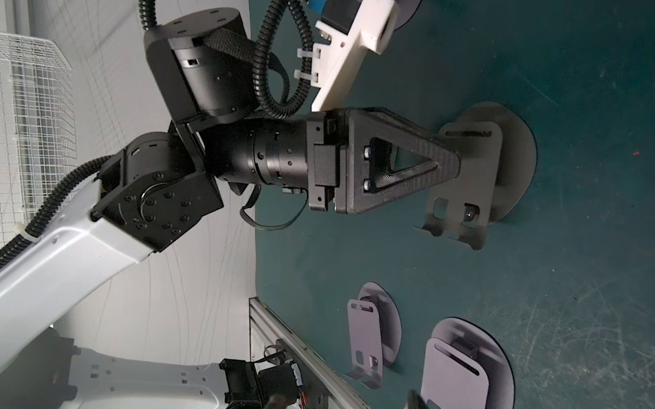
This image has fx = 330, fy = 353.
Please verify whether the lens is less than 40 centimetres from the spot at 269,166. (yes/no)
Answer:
Yes.
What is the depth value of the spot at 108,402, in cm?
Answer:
36.3 centimetres.
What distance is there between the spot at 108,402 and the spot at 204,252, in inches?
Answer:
16.2 inches.
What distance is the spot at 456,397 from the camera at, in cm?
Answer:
25.2 centimetres.
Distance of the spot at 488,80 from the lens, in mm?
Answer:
255 millimetres.
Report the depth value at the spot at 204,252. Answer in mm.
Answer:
761 millimetres.
